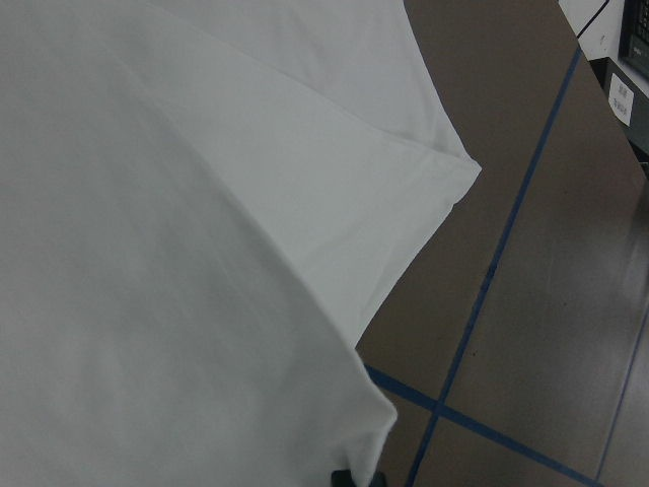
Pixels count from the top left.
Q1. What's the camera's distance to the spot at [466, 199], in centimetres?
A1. 39.8

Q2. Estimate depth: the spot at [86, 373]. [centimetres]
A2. 22.3

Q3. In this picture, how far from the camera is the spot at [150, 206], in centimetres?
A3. 23.5

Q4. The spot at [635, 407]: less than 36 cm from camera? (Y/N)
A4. N

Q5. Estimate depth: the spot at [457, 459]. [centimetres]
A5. 42.7

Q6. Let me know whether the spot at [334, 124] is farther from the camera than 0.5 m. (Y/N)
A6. N

